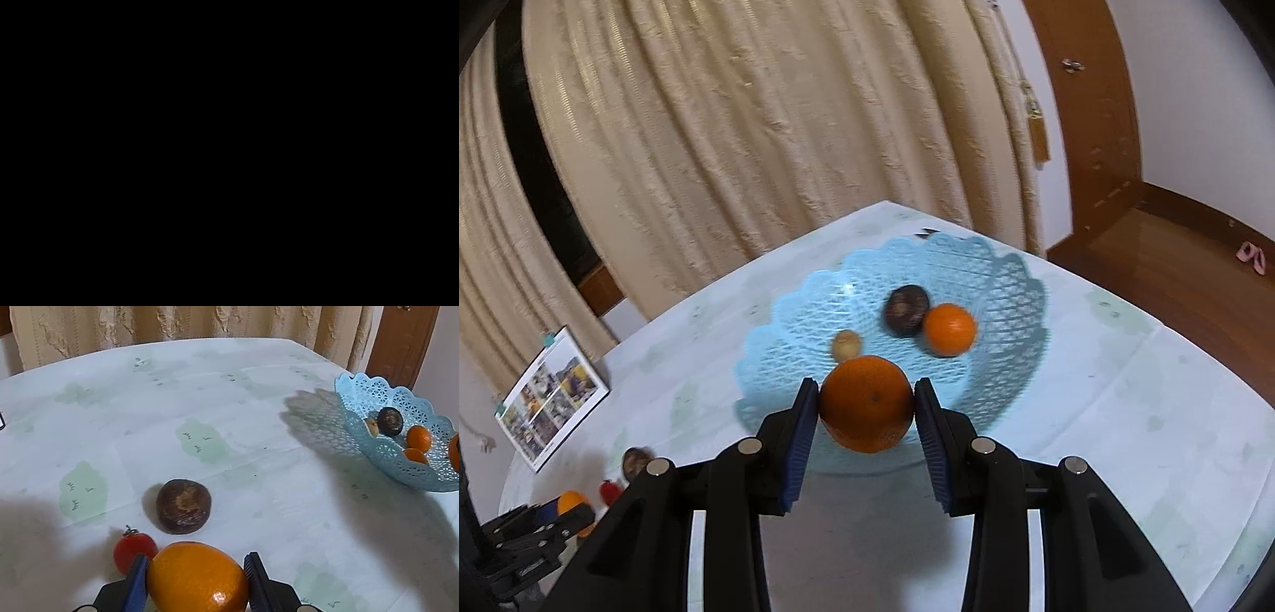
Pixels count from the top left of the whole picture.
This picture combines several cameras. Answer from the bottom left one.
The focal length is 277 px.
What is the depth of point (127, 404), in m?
0.32
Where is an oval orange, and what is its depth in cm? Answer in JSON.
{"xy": [198, 588], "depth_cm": 9.8}
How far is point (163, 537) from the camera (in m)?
0.20
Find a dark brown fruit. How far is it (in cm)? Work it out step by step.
Location: (183, 505)
Edges: (155, 506), (211, 506)
Span in the image = 211 - 155 = 56 px
Actual span ~ 3.9 cm
Depth = focal length * actual span / span in the image = 277 * 3.9 / 56 = 19.3 cm
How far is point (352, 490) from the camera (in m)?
0.23
